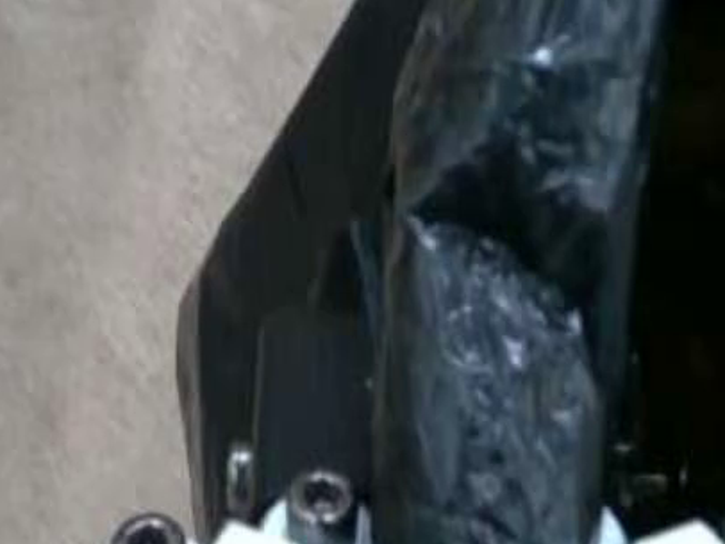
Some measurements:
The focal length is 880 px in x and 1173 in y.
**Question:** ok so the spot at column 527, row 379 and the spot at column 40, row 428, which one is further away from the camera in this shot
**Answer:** It would be the spot at column 40, row 428.

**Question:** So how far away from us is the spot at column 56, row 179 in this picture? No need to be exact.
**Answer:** Close to 560 mm.

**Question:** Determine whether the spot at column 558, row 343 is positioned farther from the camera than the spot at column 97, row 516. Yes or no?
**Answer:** no

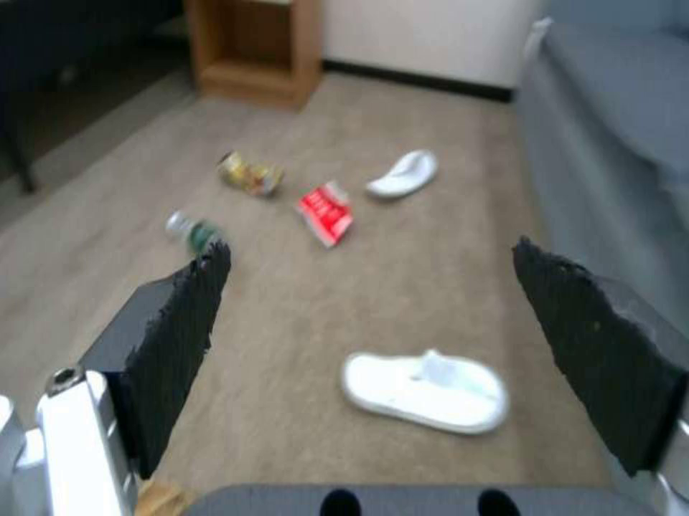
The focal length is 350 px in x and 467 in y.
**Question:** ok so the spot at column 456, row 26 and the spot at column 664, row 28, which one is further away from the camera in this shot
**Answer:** It would be the spot at column 456, row 26.

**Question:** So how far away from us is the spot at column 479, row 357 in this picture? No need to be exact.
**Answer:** Close to 635 mm.

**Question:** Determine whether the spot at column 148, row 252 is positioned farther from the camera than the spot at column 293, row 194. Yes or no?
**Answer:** no

